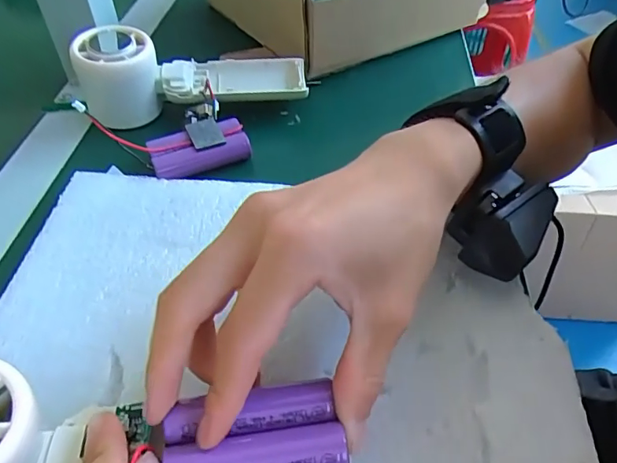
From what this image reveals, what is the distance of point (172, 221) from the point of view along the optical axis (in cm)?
29.2

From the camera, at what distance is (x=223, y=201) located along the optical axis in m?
0.300

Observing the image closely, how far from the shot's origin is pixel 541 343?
0.236m

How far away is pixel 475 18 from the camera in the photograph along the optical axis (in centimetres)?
49.5

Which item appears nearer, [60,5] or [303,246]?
[303,246]

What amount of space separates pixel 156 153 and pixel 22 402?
19.1 centimetres

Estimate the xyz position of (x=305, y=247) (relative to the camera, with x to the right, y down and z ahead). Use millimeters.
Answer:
(-1, 5, 163)

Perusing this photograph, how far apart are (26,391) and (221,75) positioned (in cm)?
28.7

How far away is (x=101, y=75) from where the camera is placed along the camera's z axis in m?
0.342

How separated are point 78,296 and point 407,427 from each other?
0.174 m

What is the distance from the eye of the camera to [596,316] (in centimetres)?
110.5

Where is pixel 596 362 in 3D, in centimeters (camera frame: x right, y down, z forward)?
(66.4, 30.2, 114.0)

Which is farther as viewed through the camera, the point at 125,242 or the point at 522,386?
the point at 125,242

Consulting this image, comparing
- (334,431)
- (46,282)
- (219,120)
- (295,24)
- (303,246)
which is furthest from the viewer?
(295,24)

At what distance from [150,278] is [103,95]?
0.530 ft

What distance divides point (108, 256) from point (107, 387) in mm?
77

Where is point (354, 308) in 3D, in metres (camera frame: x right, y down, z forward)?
(0.017, 0.028, 0.181)

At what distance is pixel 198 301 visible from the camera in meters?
0.176

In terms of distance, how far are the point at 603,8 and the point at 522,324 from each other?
2.562 metres

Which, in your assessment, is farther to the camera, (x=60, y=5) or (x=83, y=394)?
(x=60, y=5)

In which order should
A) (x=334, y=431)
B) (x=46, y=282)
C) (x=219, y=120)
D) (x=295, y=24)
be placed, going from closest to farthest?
1. (x=334, y=431)
2. (x=46, y=282)
3. (x=219, y=120)
4. (x=295, y=24)

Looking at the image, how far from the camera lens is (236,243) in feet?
0.578

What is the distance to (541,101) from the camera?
29.8 centimetres
